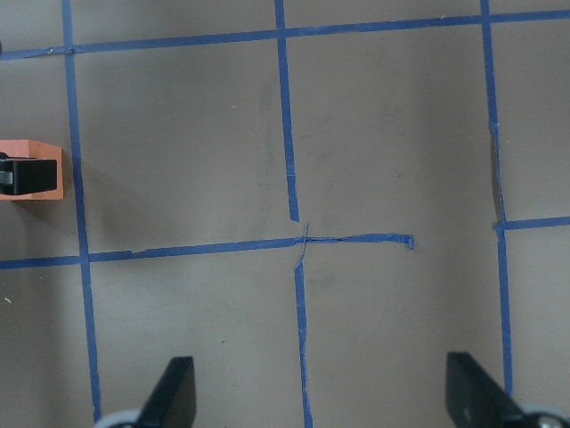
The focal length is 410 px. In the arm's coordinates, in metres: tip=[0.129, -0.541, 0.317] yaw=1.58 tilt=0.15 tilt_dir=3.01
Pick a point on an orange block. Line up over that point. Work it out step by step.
Orange block: pixel (14, 147)
Spot straight below the gripper: (294, 277)
Gap right in the image ≈ -0.275 m
Gap up in the image ≈ 0.142 m
Image right, in the arm's axes = (cos(yaw), sin(yaw)) = (cos(1.58), sin(1.58)) = (-0.009, 1.000)
Image up, in the arm's axes = (-sin(yaw), cos(yaw)) = (-1.000, -0.009)
Move = gap right × image right + gap up × image up = -0.275 × (-0.009, 1.000) + 0.142 × (-1.000, -0.009) = (-0.140, -0.276) m
New position = tip + move = (0.129, -0.541) + (-0.140, -0.276) = (-0.011, -0.817) m
Length of the move = √((-0.140)² + (-0.276)²) = 0.309 m
Lined up before moving (within 0.02 m)? 0.309 ≥ 0.02, so no
